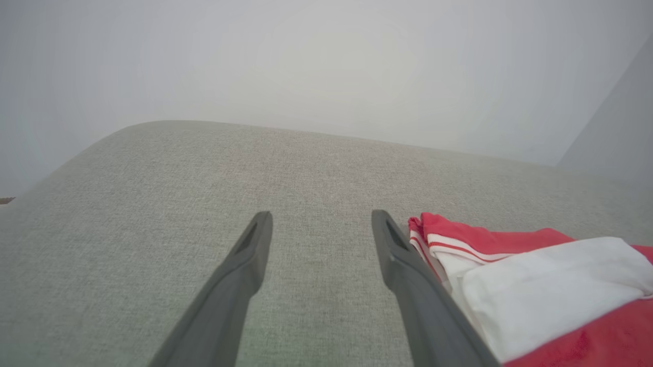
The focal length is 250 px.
Is the spot at x=582, y=188 or is the spot at x=280, y=98 the farther one from the camera?
a. the spot at x=582, y=188
b. the spot at x=280, y=98
b.
Is the spot at x=491, y=29 or is the spot at x=61, y=194 the farther one from the camera?
a. the spot at x=491, y=29
b. the spot at x=61, y=194
a.
Is the spot at x=249, y=40 or is the spot at x=230, y=178 the farther one from the camera?
a. the spot at x=249, y=40
b. the spot at x=230, y=178
a.
What distance separates the spot at x=125, y=272 from the camera?
a. 36.8 cm
b. 17.7 cm
b.
If you stretched a string from the spot at x=582, y=188 straight to the spot at x=230, y=178, how long would it be?
a. 227.6 cm
b. 136.3 cm
c. 48.9 cm
d. 81.6 cm
c.
